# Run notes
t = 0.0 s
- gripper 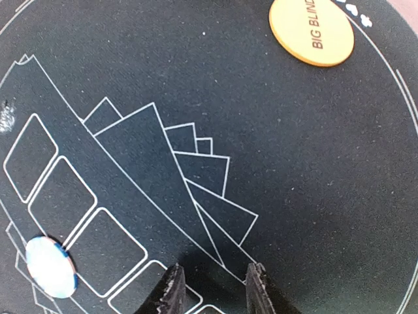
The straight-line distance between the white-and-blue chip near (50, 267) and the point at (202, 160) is 11.0 centimeters.
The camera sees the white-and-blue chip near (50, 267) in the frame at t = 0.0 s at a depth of 9.4 centimeters.
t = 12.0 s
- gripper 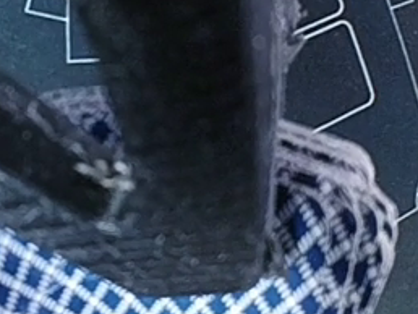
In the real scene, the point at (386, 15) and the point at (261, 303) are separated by 17.0 centimeters, point to point.
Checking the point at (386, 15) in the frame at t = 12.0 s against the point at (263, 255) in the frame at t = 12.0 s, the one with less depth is the point at (263, 255) in the frame at t = 12.0 s.
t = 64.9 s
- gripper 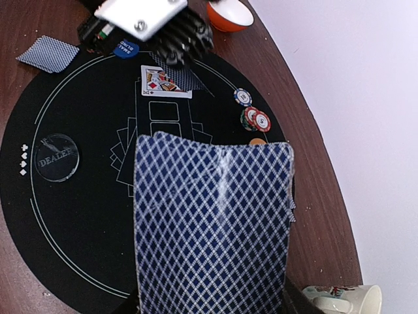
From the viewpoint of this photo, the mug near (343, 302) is 22.1 centimeters away.
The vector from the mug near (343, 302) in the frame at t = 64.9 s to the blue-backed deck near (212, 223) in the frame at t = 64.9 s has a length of 29.7 centimeters.
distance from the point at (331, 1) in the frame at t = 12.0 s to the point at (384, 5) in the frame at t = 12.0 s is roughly 2.3 centimeters
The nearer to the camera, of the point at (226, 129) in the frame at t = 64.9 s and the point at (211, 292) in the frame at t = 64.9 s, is the point at (211, 292) in the frame at t = 64.9 s.
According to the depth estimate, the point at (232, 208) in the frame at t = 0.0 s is 9.5 centimeters from the camera.
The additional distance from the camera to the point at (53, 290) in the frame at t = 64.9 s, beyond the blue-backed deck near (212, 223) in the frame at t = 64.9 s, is 11.2 centimeters.
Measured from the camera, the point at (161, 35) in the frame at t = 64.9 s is 10.9 centimeters away.
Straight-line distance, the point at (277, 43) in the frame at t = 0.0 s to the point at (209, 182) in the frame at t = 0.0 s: 7.5 centimeters.
